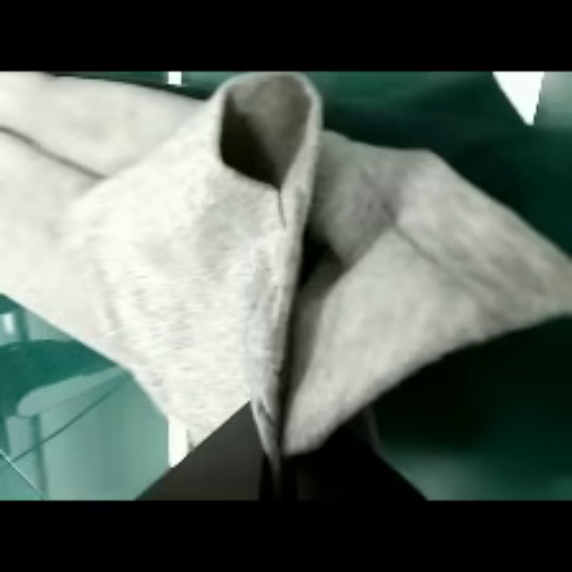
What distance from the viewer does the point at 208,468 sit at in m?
0.115

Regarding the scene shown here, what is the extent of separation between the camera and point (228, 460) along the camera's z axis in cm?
11.8

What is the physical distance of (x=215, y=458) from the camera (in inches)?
4.69
